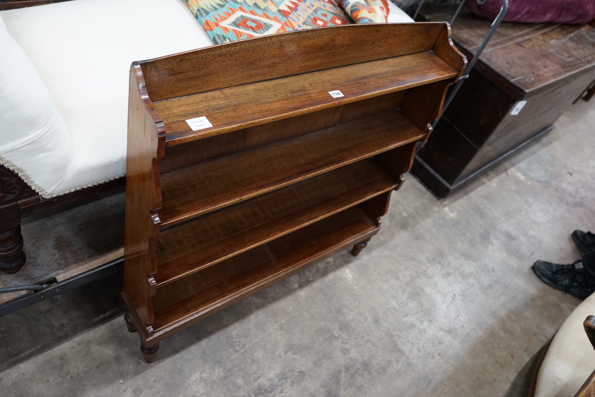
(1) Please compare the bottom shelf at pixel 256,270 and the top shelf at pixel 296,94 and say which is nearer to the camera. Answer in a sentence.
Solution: For the bottom shelf at pixel 256,270 versus the top shelf at pixel 296,94, closer to the camera is the top shelf.
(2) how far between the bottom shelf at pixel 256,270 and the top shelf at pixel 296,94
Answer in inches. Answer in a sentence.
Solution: The segment joining the bottom shelf at pixel 256,270 and the top shelf at pixel 296,94 has a length of 28.7 inches.
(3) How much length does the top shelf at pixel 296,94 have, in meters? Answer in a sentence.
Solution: The length of the top shelf at pixel 296,94 is about 0.746 meters.
